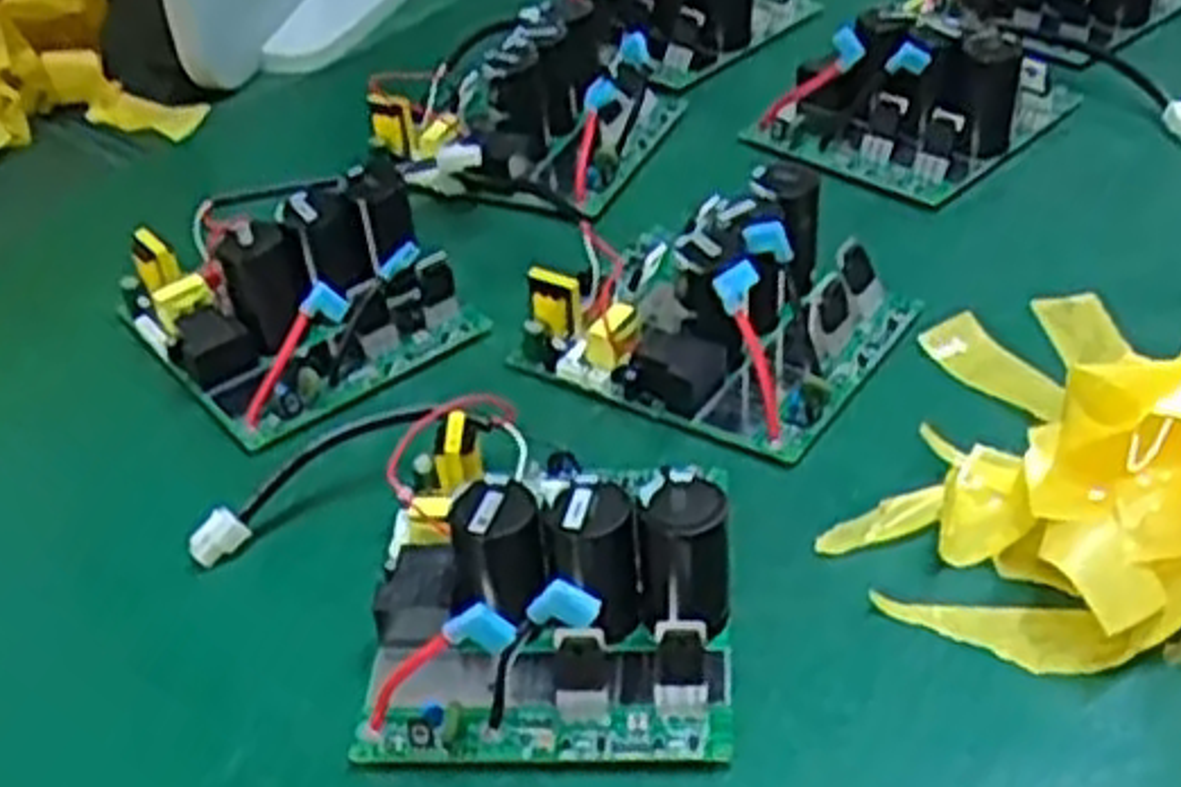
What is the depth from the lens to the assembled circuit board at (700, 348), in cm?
57.7
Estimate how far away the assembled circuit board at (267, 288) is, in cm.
61.1
